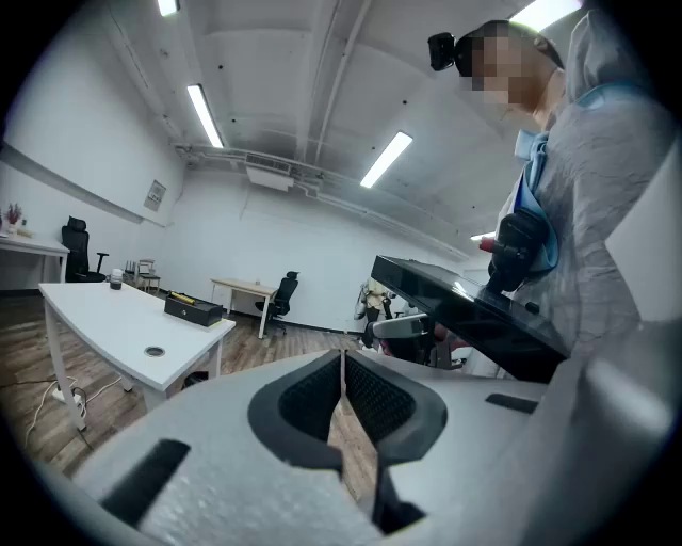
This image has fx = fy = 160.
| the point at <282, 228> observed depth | 3.33 metres |
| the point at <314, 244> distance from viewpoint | 3.50 metres |
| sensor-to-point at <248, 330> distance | 2.48 metres |
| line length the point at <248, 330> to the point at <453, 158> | 4.83 metres |
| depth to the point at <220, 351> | 0.70 metres |
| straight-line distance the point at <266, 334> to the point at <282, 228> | 2.17 metres |
